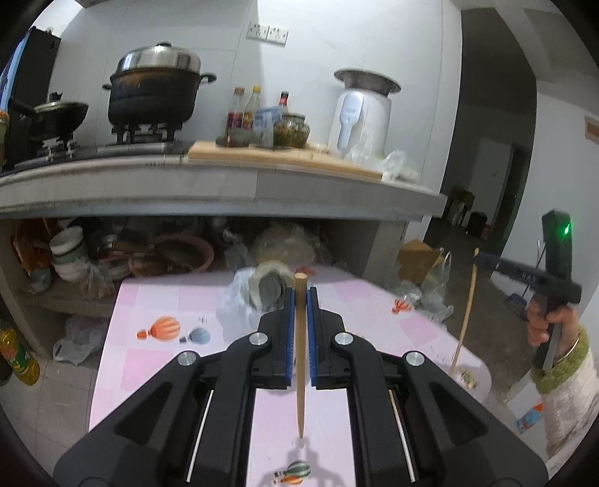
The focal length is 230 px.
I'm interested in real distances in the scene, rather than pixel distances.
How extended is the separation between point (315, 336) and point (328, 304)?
484mm

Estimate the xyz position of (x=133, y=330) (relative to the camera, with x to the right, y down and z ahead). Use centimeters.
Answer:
(-32.9, 18.1, 33.6)

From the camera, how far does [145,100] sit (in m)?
0.38

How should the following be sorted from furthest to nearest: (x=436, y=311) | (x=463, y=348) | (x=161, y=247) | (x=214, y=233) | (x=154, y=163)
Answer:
(x=436, y=311)
(x=214, y=233)
(x=161, y=247)
(x=463, y=348)
(x=154, y=163)

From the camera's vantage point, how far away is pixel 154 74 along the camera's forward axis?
357 mm

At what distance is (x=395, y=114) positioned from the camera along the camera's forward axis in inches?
41.29

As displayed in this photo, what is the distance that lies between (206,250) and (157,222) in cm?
23.8

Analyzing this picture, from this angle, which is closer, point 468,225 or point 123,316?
point 123,316

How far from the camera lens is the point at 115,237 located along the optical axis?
1.937 ft

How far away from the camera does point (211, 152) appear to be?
1.214ft

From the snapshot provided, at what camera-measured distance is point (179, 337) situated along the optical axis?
365 mm

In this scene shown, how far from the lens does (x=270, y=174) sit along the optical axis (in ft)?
1.37

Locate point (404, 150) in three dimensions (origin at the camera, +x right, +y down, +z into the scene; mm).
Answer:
(594, -504, 1169)

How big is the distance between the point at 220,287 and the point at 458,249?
3213mm

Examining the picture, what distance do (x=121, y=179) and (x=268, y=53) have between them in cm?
80.9

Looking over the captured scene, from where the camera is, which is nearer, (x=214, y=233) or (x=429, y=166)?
(x=214, y=233)

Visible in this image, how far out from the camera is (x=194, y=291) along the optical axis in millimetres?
476
